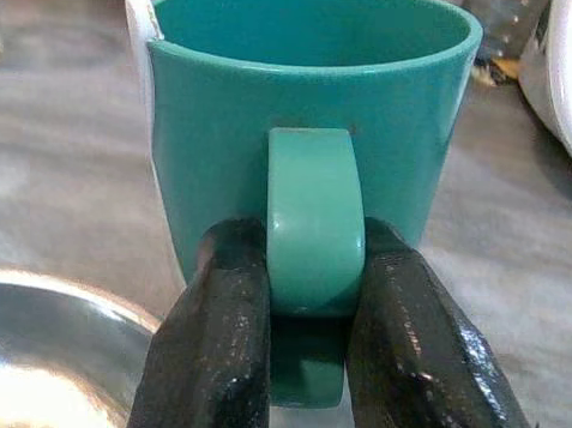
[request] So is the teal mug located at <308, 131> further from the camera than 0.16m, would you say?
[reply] nope
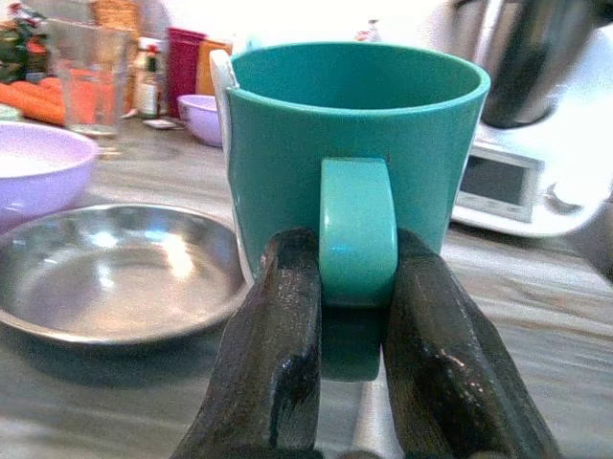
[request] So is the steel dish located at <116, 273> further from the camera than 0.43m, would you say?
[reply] nope
